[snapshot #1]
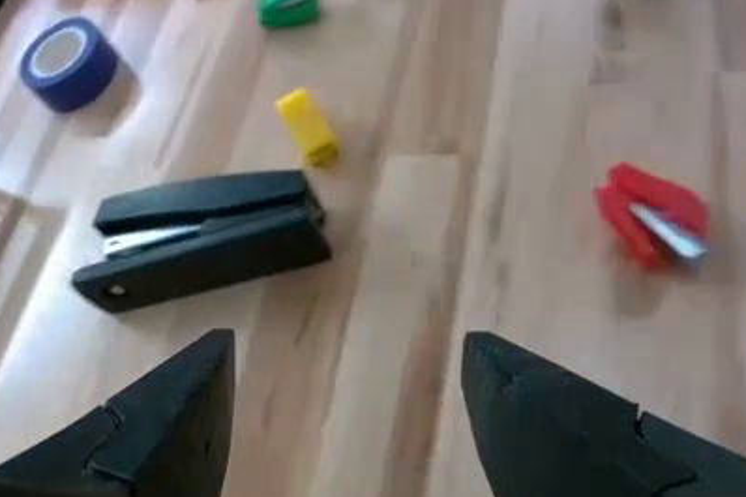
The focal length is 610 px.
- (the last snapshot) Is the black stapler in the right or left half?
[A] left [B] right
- A
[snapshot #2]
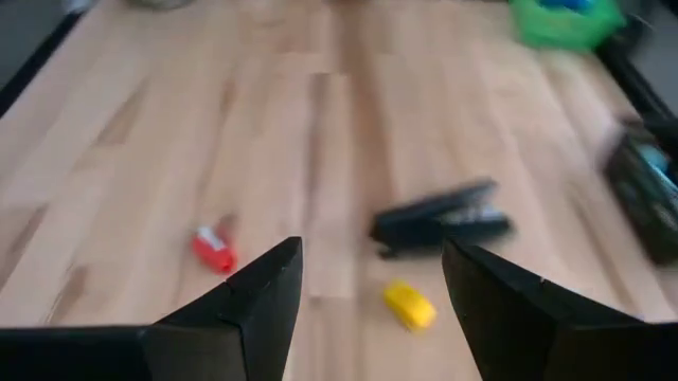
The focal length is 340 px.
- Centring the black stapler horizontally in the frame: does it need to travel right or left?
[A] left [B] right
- A
